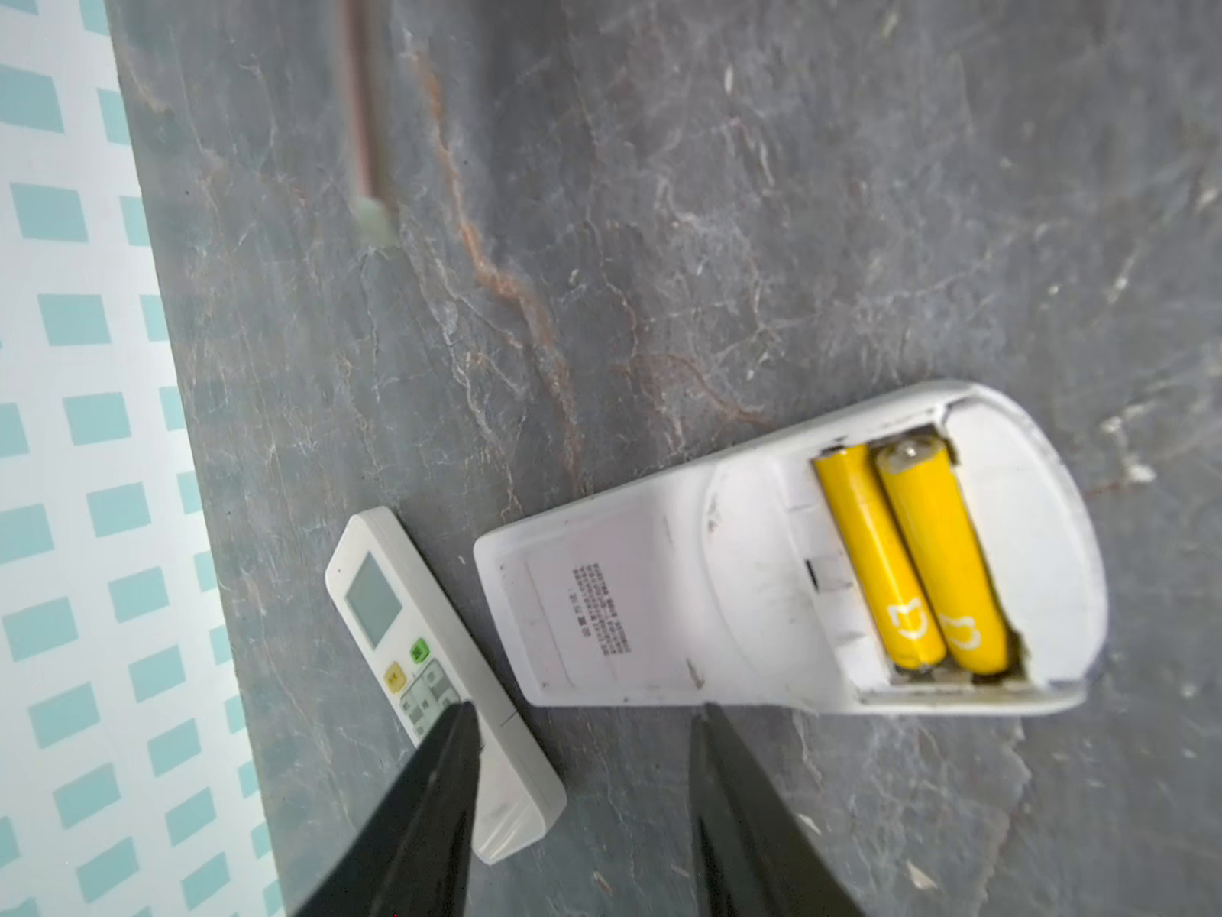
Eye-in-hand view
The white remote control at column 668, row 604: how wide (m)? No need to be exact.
0.06 m
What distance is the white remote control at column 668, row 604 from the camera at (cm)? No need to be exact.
13 cm
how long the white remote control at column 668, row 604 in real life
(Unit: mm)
148 mm
